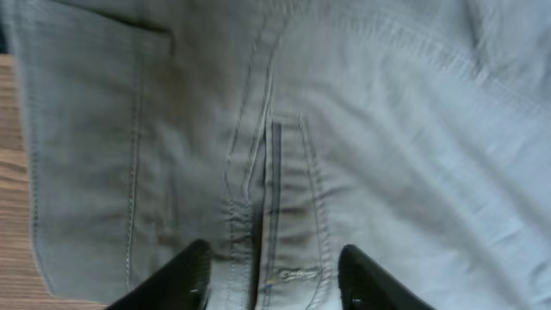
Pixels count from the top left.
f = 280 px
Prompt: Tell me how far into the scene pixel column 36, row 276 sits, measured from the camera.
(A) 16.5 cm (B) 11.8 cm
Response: (A)

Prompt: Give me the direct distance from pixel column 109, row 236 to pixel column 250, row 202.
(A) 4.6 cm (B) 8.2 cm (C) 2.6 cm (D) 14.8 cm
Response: (B)

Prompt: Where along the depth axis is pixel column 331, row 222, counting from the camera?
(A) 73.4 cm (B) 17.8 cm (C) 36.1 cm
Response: (B)

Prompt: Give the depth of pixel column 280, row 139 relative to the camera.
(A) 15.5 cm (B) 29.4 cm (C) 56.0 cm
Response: (A)

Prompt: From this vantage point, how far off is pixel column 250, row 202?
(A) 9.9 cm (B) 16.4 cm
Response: (B)

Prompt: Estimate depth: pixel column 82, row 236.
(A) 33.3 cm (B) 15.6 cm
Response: (B)

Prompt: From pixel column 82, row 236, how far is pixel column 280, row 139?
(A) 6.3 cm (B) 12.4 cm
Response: (B)

